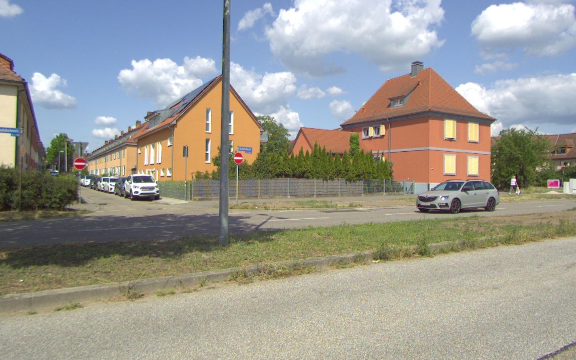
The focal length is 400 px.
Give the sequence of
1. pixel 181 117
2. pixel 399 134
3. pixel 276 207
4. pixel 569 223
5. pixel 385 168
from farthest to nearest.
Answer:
pixel 181 117, pixel 399 134, pixel 385 168, pixel 276 207, pixel 569 223

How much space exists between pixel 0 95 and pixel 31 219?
1167cm

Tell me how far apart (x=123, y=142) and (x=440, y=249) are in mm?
58796

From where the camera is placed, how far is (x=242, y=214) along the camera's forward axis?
15041mm

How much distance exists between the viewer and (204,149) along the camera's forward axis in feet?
127

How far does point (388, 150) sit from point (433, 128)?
4344 mm

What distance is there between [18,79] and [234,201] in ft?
44.0

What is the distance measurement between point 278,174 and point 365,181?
8038 millimetres

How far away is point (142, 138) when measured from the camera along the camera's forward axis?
1903 inches

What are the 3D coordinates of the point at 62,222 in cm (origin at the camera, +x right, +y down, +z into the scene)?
(-696, 127, 1199)

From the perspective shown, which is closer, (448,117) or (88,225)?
(88,225)

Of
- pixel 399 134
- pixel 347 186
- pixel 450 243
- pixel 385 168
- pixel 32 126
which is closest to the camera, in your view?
pixel 450 243

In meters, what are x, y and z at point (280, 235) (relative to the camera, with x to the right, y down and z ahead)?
(-0.16, 1.10, 8.33)

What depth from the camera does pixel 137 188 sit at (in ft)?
82.9

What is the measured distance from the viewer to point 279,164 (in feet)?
86.6

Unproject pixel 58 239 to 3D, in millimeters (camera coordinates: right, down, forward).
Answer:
(-4896, 1223, 8253)

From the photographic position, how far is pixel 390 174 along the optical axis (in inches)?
1269

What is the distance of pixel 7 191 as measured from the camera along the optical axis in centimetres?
1445

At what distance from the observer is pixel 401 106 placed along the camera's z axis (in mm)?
34590

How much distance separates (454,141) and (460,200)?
1695 centimetres

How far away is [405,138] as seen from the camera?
33543 millimetres

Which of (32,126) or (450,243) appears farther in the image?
(32,126)

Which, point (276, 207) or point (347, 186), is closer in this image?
point (276, 207)
